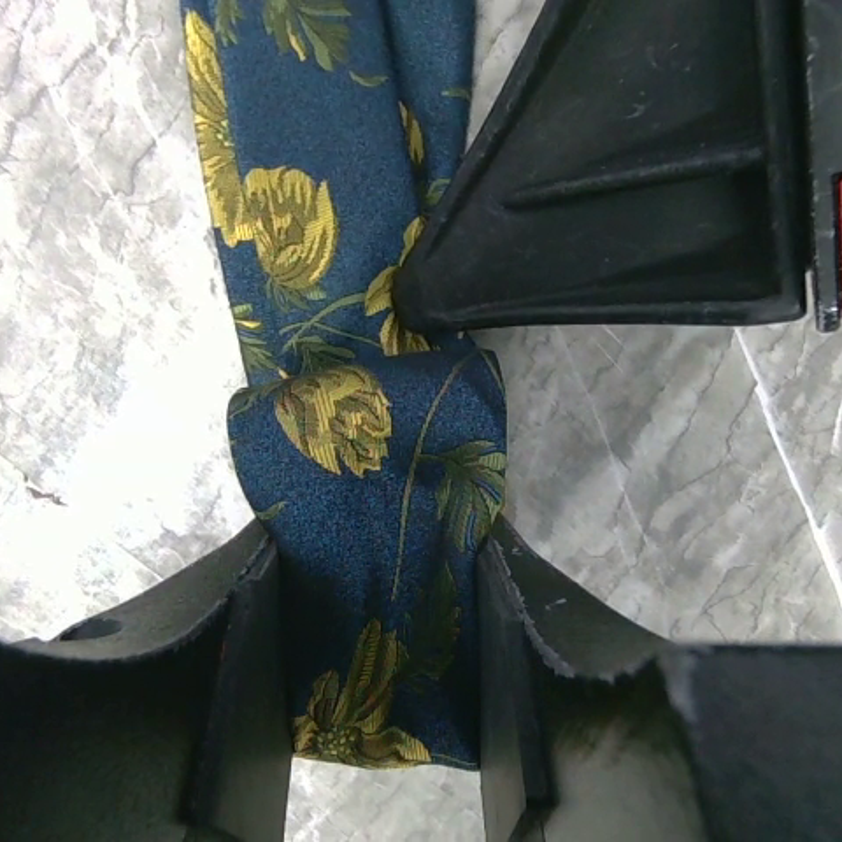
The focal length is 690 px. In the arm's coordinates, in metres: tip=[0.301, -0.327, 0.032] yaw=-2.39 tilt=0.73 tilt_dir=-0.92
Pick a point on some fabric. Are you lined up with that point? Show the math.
Fabric: at (367, 425)
Going straight down, the gripper lands at: (395, 506)
Offset right in the picture ≈ -0.006 m
Offset up in the picture ≈ 0.022 m
Picture right, in the arm's axes = (cos(yaw), sin(yaw)) = (cos(-2.39), sin(-2.39)) = (-0.731, -0.683)
Picture up, in the arm's axes = (-sin(yaw), cos(yaw)) = (0.683, -0.731)
Move = offset right × picture right + offset up × picture up = -0.006 × (-0.731, -0.683) + 0.022 × (0.683, -0.731) = (0.019, -0.012) m
New position = tip + move = (0.301, -0.327) + (0.019, -0.012) = (0.320, -0.339) m
Distance to move = √(0.019² + (-0.012)²) = 0.022 m
Lined up (within 0.02 m)? 0.022 ≥ 0.02, so no
